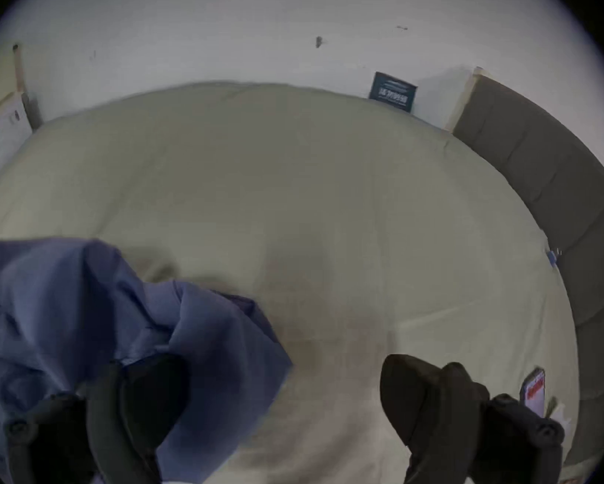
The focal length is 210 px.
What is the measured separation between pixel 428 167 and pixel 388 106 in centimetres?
28.0

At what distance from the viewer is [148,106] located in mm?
267

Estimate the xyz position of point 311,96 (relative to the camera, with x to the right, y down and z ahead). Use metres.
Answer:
(0.023, -0.276, 0.342)

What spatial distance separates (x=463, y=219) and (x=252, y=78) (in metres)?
0.544

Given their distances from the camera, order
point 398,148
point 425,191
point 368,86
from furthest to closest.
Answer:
point 368,86, point 398,148, point 425,191

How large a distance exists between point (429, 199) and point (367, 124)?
0.547 ft

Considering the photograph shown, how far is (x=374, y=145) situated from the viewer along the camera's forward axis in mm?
251

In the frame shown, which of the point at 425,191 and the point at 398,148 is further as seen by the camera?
the point at 398,148

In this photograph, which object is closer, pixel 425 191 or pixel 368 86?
pixel 425 191

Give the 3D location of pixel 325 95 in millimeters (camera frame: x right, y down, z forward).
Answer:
(53, -302, 367)

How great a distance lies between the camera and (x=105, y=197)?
0.448ft

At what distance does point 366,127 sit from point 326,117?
0.206 feet

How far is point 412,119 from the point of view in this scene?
405 millimetres

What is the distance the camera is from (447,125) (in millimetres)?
671

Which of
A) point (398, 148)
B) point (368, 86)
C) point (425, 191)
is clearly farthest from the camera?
point (368, 86)

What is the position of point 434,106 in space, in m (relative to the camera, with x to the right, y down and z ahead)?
(0.537, -0.550, 0.628)

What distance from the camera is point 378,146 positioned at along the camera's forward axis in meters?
0.251

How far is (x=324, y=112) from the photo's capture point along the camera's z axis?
0.292 m

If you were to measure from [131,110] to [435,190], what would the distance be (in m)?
0.511

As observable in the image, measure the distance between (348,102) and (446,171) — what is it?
235 millimetres

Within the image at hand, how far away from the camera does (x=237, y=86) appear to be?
334 mm

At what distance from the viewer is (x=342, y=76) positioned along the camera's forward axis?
23.72 inches
